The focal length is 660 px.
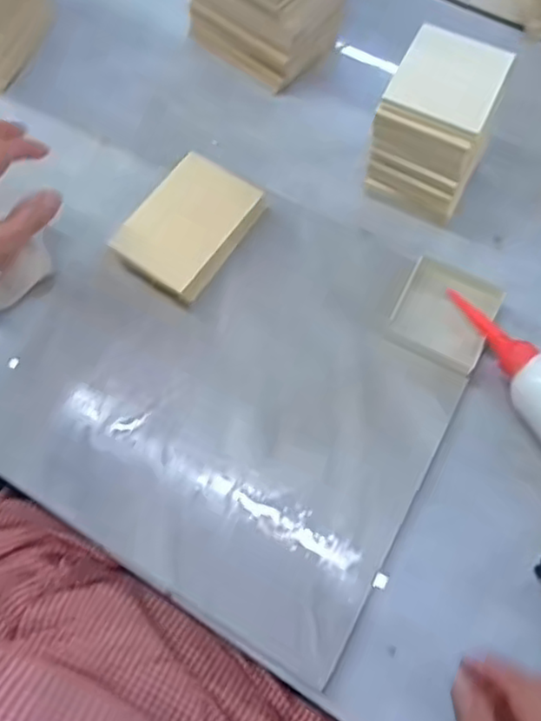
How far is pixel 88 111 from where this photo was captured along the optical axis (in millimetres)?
596

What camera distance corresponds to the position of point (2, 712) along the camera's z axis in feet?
0.910

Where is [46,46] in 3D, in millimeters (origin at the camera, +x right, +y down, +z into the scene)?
(-226, -316, 627)

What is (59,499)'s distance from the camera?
479 millimetres

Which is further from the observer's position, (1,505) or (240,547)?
(1,505)

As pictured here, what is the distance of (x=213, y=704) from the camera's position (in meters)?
0.447

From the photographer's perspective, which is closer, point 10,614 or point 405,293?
point 10,614

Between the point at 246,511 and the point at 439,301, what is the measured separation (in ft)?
0.693

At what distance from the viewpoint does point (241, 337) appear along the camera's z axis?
51.3 cm

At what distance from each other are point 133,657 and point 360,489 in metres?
0.180

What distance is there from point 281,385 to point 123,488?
0.134 m

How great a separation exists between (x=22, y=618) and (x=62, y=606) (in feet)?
0.083

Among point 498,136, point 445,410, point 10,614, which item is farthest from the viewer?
point 498,136

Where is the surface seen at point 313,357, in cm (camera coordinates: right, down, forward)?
(3.3, -0.4, 50.7)

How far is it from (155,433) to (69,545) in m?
0.100

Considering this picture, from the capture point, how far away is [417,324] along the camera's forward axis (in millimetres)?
506

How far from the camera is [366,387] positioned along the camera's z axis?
498 mm

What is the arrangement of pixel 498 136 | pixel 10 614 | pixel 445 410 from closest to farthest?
pixel 10 614 → pixel 445 410 → pixel 498 136

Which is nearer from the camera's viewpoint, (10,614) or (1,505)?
(10,614)

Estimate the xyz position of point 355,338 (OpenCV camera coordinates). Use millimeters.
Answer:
(65, -18, 508)

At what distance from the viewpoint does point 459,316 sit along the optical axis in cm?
50.1

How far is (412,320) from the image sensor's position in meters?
0.507

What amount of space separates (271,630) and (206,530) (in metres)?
0.075
